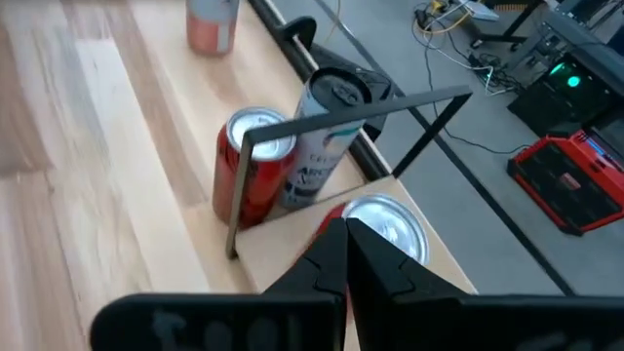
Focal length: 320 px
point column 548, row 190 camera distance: 5.7 feet
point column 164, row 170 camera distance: 1.1 feet
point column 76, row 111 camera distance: 1.1 feet
